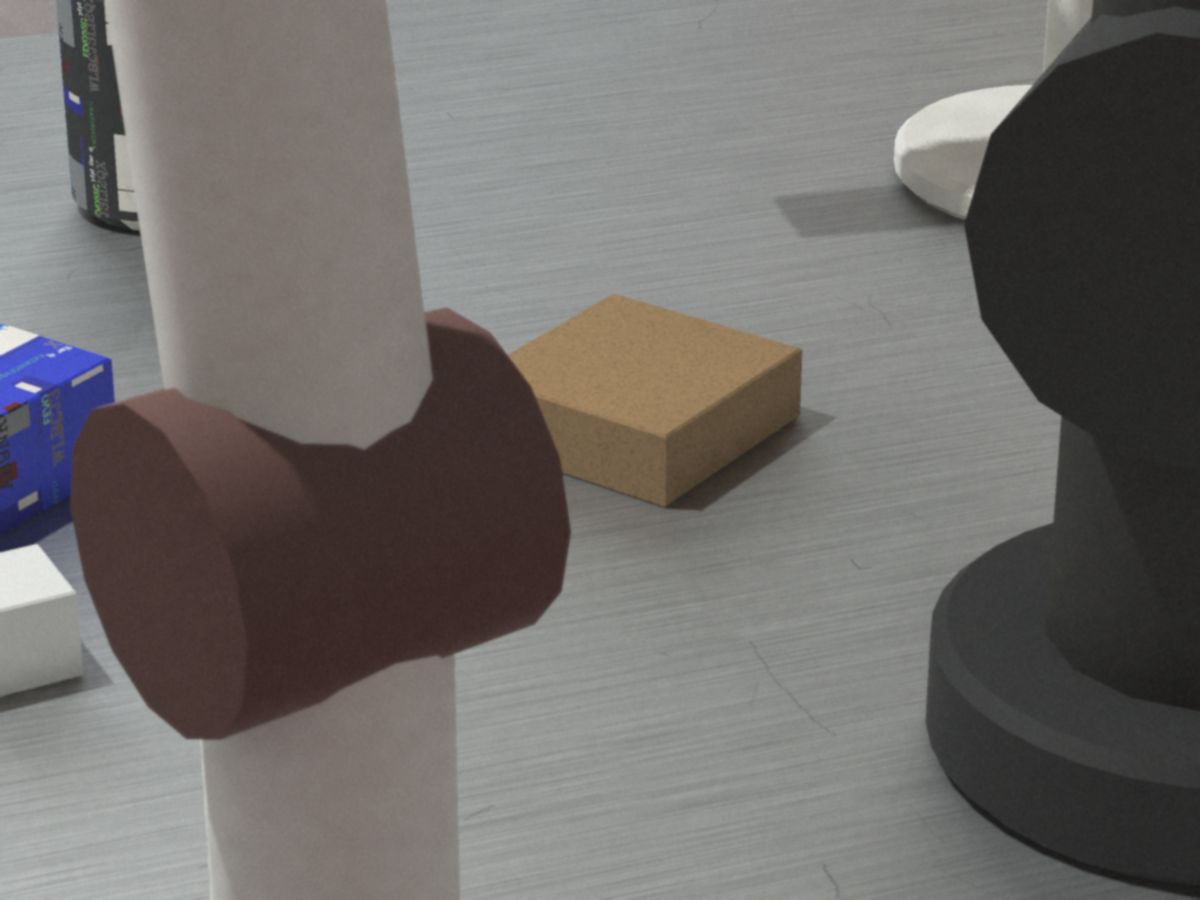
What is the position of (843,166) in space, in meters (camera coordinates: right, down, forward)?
(0.093, -0.108, 1.216)

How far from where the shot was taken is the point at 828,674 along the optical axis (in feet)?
2.90

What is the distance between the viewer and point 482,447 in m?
0.57

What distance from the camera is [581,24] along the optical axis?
4.458 ft

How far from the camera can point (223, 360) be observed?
1.821 feet

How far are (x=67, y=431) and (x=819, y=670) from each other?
24.6cm

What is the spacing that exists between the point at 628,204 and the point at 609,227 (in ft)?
0.07

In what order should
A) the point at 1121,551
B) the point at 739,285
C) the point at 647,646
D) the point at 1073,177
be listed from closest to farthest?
the point at 1073,177
the point at 1121,551
the point at 647,646
the point at 739,285

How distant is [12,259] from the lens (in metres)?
1.14

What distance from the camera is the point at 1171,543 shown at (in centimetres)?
78.3

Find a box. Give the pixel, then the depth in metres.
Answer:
(657, 395), 0.983 metres

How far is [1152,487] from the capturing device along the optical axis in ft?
2.55

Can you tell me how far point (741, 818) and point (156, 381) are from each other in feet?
1.03

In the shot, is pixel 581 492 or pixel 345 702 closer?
pixel 345 702

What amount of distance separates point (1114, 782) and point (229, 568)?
0.31 metres

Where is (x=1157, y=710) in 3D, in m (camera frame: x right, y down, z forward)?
(0.140, 0.065, 0.800)

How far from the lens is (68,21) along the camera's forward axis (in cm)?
113.0

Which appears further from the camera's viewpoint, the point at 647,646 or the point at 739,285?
the point at 739,285
